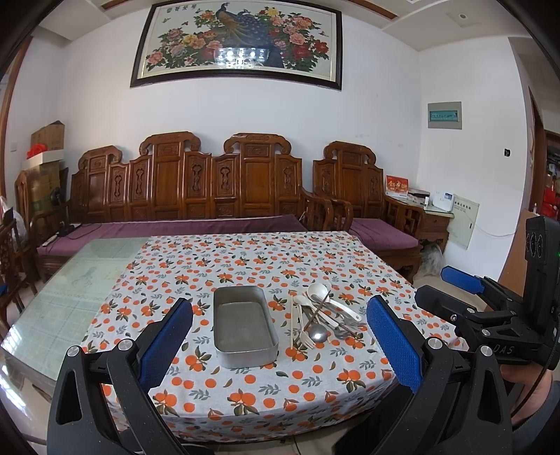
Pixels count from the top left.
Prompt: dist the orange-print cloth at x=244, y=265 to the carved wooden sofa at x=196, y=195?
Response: The distance from the orange-print cloth at x=244, y=265 to the carved wooden sofa at x=196, y=195 is 1.03 m.

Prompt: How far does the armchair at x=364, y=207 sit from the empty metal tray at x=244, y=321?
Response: The distance separating the empty metal tray at x=244, y=321 and the armchair at x=364, y=207 is roughly 1.64 m.

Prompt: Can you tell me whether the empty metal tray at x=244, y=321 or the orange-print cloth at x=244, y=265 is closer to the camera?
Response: Between the empty metal tray at x=244, y=321 and the orange-print cloth at x=244, y=265, the one more in the foreground is the empty metal tray.

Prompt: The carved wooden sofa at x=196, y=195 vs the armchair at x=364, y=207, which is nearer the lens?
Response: Checking the carved wooden sofa at x=196, y=195 against the armchair at x=364, y=207, the one with less depth is the carved wooden sofa.

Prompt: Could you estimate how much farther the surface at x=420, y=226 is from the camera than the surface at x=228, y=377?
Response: Subtracting the depth of the surface at x=228, y=377 from that of the surface at x=420, y=226 gives 1.06 m.

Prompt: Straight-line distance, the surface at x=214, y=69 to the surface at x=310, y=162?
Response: The direct distance between the surface at x=214, y=69 and the surface at x=310, y=162 works out to 1.15 m.

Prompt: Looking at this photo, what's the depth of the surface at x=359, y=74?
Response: From the lens, the surface at x=359, y=74 is about 1.48 m away.

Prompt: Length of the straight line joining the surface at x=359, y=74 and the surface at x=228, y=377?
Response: The distance separating the surface at x=359, y=74 and the surface at x=228, y=377 is roughly 2.30 m.

